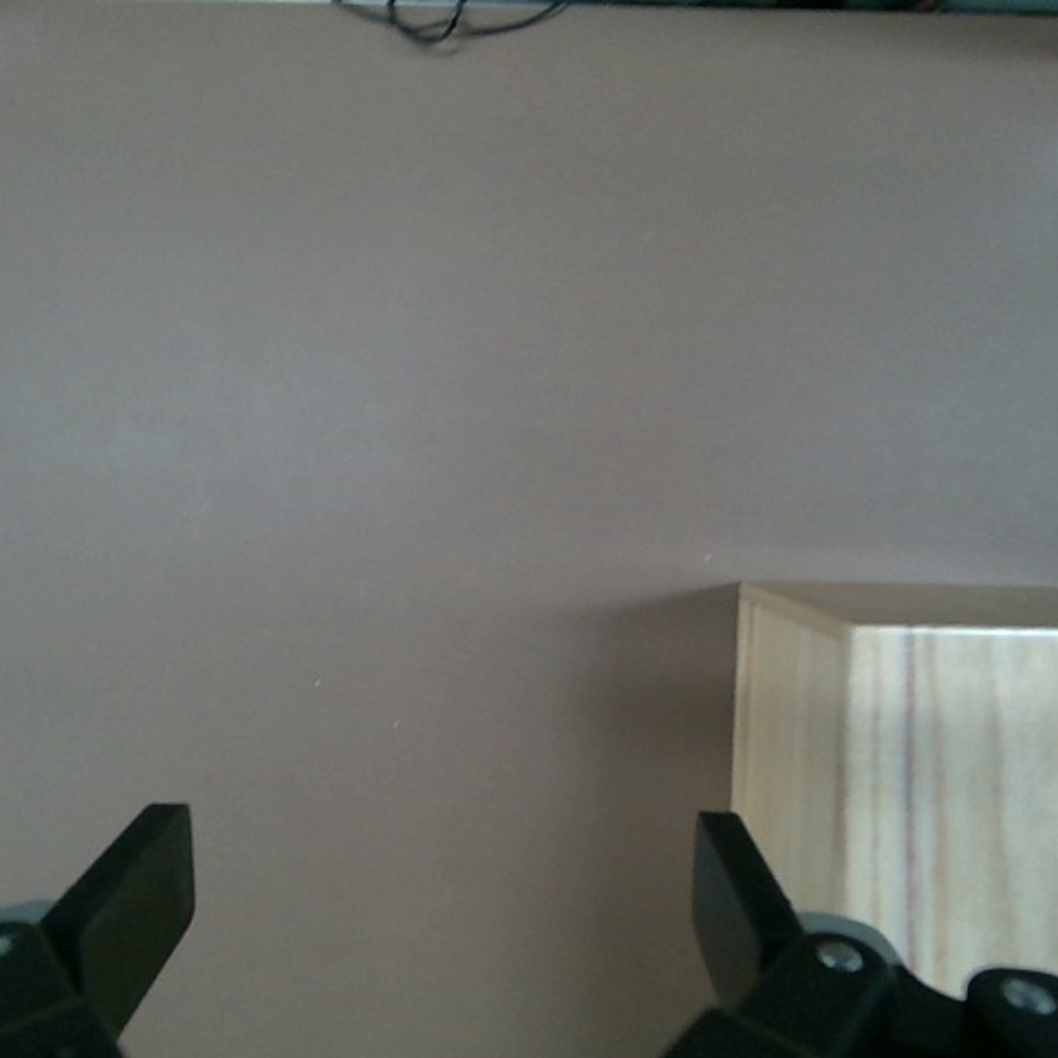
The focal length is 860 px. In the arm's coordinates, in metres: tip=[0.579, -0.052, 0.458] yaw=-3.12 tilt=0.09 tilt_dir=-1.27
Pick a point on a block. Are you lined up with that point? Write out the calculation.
Block: pixel (964, 761)
Going straight down, the gripper lands at: (502, 621)
Gap right in the picture: about 0.230 m
Gap up in the picture: about -0.052 m
Picture right, in the arm's axes = (cos(yaw), sin(yaw)) = (cos(-3.12), sin(-3.12)) = (-1.000, -0.022)
Picture up, in the arm's axes = (-sin(yaw), cos(yaw)) = (0.022, -1.000)
Move = gap right * picture right + gap up * picture up = 0.230 * (-1.000, -0.022) + (-0.052) * (0.022, -1.000) = (-0.231, 0.047) m
New position = tip + move = (0.579, -0.052) + (-0.231, 0.047) = (0.348, -0.005) m
Length of the move = sqrt((-0.231)^2 + 0.047^2) = 0.236 m
Lined up (within 0.02 m)? 0.236 >= 0.02, so no
